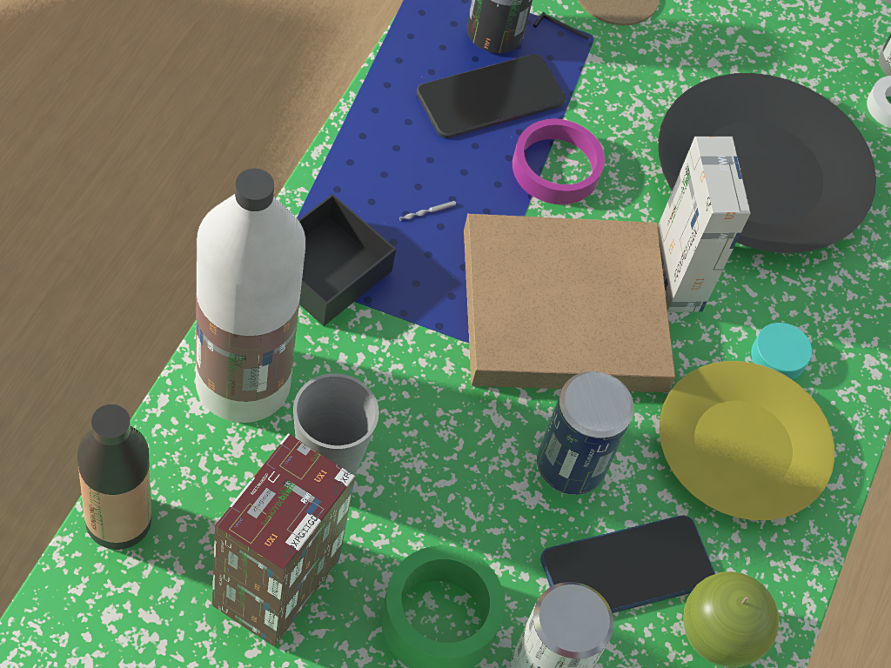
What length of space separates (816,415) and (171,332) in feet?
3.829

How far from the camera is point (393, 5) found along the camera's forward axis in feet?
9.524

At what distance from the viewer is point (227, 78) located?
277.5 cm

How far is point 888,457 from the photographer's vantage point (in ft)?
8.419

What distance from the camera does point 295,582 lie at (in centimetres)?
138.5

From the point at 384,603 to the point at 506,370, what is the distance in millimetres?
261

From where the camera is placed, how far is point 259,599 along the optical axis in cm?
139.5

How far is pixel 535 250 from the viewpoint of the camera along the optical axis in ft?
5.478

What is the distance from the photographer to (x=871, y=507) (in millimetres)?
2518

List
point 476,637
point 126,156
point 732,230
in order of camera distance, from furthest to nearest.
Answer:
point 126,156 > point 732,230 > point 476,637

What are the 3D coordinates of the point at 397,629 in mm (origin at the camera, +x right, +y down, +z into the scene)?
(-40, 247, 1431)

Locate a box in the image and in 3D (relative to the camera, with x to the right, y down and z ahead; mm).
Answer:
(701, 223), at (236, -102, 1575)

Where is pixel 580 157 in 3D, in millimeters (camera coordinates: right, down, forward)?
(141, -183, 1777)

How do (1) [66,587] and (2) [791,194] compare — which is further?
(2) [791,194]

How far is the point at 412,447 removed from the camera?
1.576 metres

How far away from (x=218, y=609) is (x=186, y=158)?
1.336 metres

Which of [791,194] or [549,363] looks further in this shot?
[791,194]

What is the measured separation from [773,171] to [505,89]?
29.4cm

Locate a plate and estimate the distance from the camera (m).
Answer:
(779,157), 1.806 m
